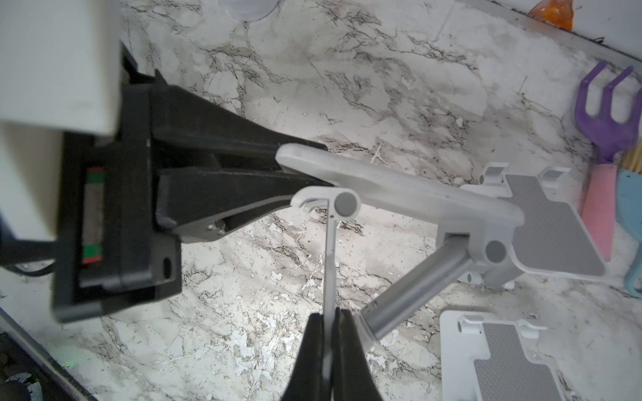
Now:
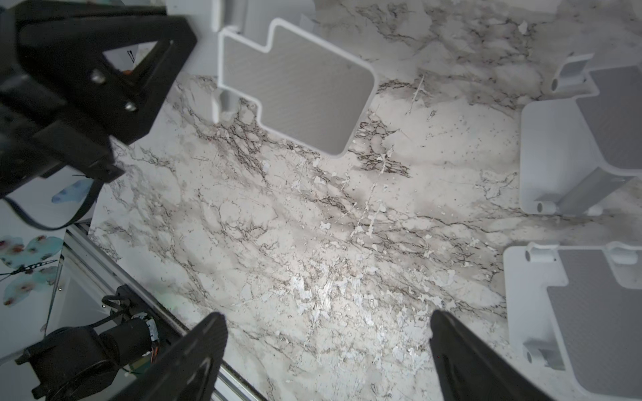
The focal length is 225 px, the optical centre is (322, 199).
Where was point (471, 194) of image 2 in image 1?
[415, 257]
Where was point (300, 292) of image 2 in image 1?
[242, 348]
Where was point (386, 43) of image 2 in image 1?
[349, 109]
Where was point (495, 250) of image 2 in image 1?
[433, 312]
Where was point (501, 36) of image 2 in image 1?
[443, 124]
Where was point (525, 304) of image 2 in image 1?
[456, 366]
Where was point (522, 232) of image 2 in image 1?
[455, 297]
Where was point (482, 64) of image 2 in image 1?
[428, 144]
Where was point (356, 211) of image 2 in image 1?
[310, 263]
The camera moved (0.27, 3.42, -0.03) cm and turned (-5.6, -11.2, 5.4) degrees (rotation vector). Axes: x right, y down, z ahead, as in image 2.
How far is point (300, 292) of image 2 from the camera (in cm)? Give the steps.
Same point in image 1: (242, 348)
Lens distortion: small, but non-square pixels can throw off triangulation
Depth ≈ 32.9 cm
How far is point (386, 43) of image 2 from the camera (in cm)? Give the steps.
Same point in image 1: (349, 109)
Lens distortion: small, but non-square pixels can throw off triangulation
Depth ≈ 28.9 cm
